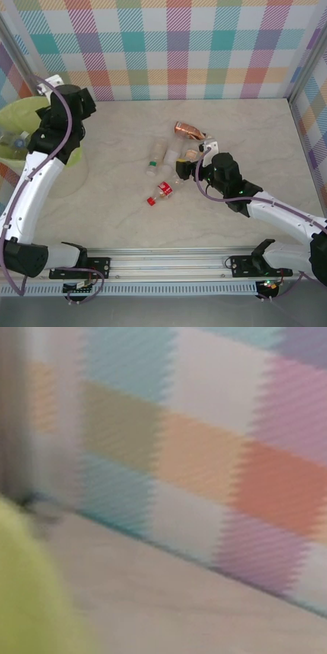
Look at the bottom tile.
I'd like to know which is nearer the camera: the metal post located at x=0, y=332 or the spot at pixel x=197, y=549.
[A] the spot at pixel x=197, y=549 [B] the metal post located at x=0, y=332
-> [B] the metal post located at x=0, y=332
For this image, determine the depth of the spot at pixel x=212, y=330.
[A] 1.042 meters [B] 0.484 meters
-> [B] 0.484 meters
The spot at pixel x=212, y=336 and the metal post located at x=0, y=332: distance?
[A] 0.204 meters [B] 0.119 meters
-> [A] 0.204 meters
i need the depth for the spot at pixel x=314, y=427
[A] 0.244 meters [B] 0.496 meters
-> [B] 0.496 meters
Find the distance between the spot at pixel x=283, y=520 and the camera.
[A] 0.843 meters [B] 0.567 meters
-> [B] 0.567 meters
What depth would a depth sensor at the camera report for the spot at pixel x=325, y=421?
[A] 0.254 meters [B] 0.489 meters
-> [B] 0.489 meters
Determine whether the spot at pixel x=181, y=497 is positioned farther from the camera than the spot at pixel x=212, y=336.
[A] Yes [B] No
-> [A] Yes
What's the 3D distance the spot at pixel x=212, y=330 to the spot at pixel x=283, y=520?
[A] 0.111 meters [B] 0.199 meters
-> [B] 0.199 meters
